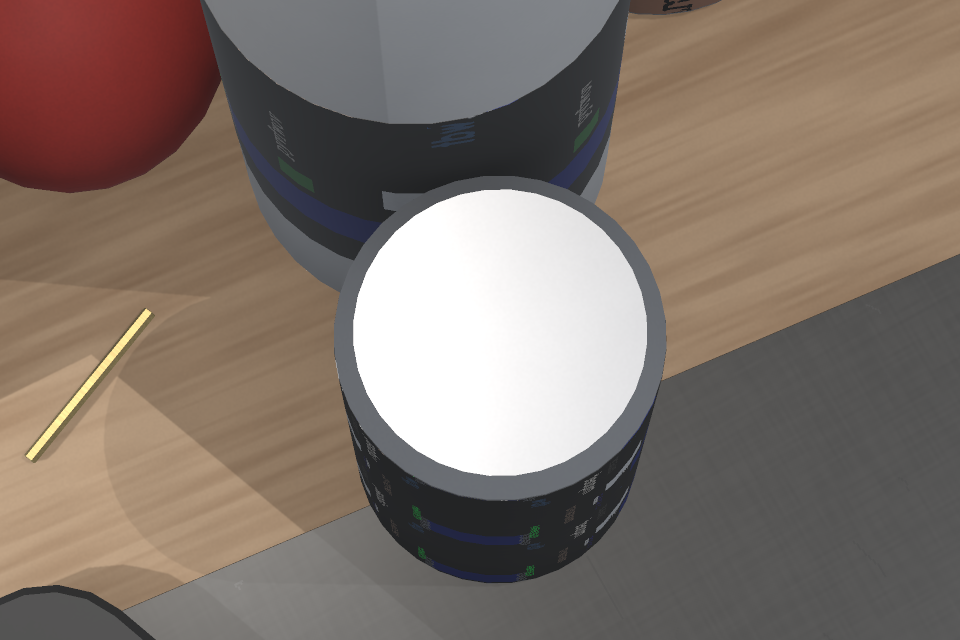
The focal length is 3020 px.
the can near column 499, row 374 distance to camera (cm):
59.3
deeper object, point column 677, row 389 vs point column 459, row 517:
point column 677, row 389
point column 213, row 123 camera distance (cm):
73.2
